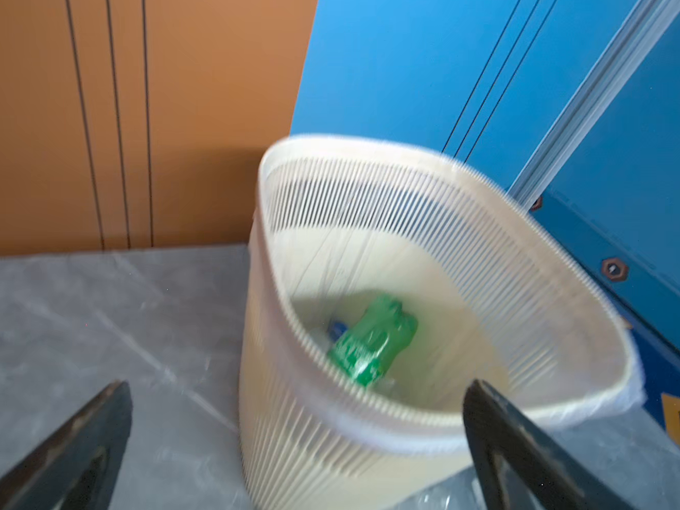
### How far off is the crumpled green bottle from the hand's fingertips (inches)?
~13.1 in

